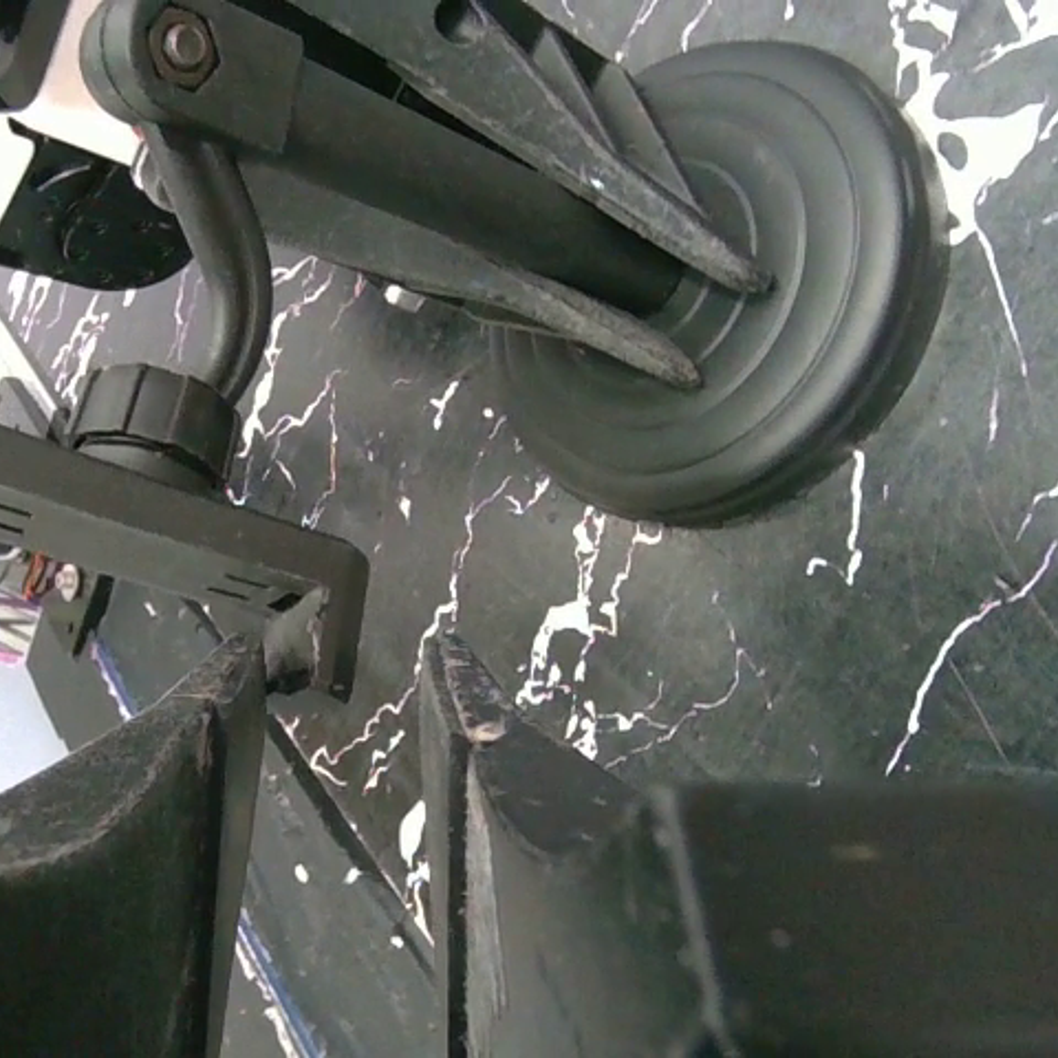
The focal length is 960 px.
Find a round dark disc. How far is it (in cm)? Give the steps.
Location: (805, 164)
Edges: (615, 512), (861, 73)
Size in the image = sqrt((861 - 615)**2 + (512 - 73)**2) = 503 px
Real size ~ 10.5 cm
Depth = focal length * real size / size in the image = 960 * 10.5 / 503 = 20.0 cm
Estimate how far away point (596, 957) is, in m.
0.05
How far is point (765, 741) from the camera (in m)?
0.21
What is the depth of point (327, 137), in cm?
15.3
